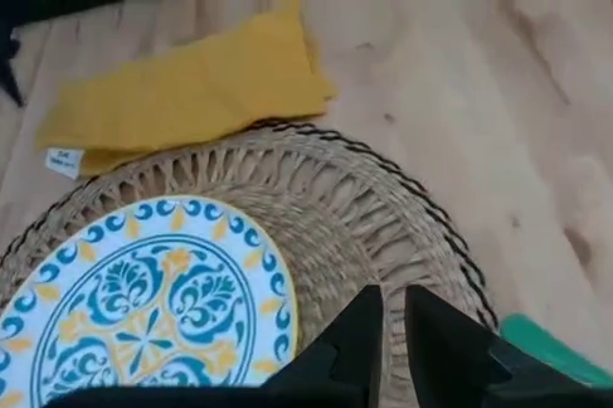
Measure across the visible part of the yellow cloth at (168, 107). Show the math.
Physical span ≈ 24.0 cm
Edges: (64, 146), (313, 54)
Span in pixels = √((313 - 64)² + (146 - 54)²) = 265 px
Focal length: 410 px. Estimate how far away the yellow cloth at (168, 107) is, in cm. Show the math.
Depth = focal length × physical span / span in pixels = 410 × 24.0 / 265 = 37.1 cm
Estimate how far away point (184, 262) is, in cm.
27.7
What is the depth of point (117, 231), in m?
0.29
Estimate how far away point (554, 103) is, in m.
0.32
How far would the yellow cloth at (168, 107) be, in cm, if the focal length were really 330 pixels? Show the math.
Depth = focal length × physical span / span in pixels = 330 × 24.0 / 265 = 29.9 cm
